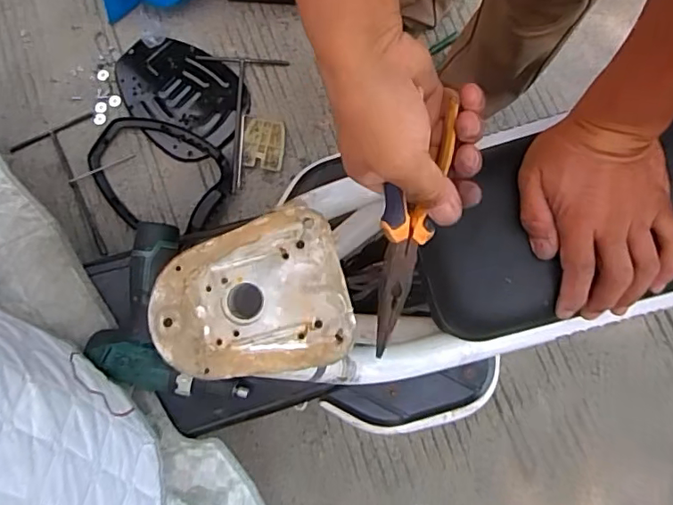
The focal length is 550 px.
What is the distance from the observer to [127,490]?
61.9cm

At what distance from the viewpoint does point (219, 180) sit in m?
1.091

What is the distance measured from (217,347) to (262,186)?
72.9cm

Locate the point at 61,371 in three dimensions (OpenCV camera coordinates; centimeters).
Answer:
(-29.5, 12.5, 60.4)

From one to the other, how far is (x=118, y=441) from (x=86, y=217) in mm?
604

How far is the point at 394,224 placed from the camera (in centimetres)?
38.3

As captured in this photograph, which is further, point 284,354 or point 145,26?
point 145,26

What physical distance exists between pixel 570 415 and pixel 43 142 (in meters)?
1.158

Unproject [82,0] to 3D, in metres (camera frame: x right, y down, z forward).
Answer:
(-0.558, -0.555, 1.155)

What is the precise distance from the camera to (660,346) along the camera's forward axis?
1.047 m

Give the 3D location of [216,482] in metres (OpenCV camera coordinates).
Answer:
(-0.172, 0.324, 0.823)

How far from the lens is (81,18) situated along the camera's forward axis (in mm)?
1147

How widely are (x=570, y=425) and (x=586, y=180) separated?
73.7cm

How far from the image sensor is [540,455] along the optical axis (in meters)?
1.013

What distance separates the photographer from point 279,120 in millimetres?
1117

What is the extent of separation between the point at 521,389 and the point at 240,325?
0.773 m

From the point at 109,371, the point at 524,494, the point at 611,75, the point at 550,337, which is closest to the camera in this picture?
the point at 611,75

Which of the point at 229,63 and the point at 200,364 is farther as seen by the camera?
the point at 229,63

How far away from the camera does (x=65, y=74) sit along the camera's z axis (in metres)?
1.131

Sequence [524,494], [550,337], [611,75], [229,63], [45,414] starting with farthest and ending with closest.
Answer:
[229,63]
[524,494]
[45,414]
[550,337]
[611,75]

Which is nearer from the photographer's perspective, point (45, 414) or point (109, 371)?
point (45, 414)

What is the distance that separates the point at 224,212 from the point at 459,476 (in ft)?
2.138

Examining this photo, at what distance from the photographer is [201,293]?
1.363ft
